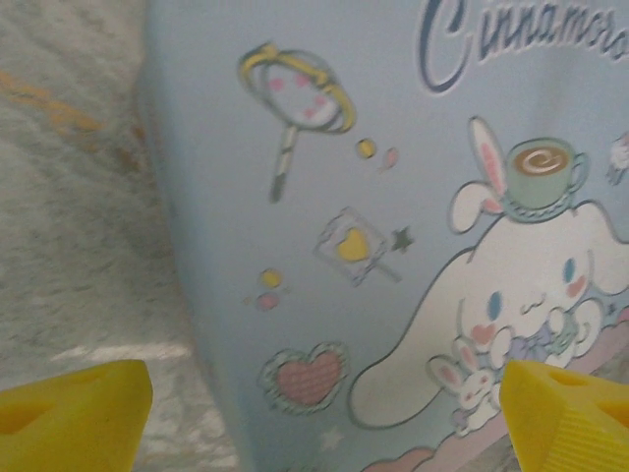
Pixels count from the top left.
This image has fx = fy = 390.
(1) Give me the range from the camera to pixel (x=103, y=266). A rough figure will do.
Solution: Around 0.12 m
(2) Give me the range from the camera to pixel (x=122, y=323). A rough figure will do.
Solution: Around 0.13 m
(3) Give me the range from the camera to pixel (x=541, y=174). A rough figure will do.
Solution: Around 0.10 m
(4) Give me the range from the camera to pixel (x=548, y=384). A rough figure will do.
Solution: Around 0.08 m
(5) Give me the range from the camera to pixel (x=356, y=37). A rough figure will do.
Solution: Around 0.07 m
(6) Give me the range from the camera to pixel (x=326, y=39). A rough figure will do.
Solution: Around 0.07 m
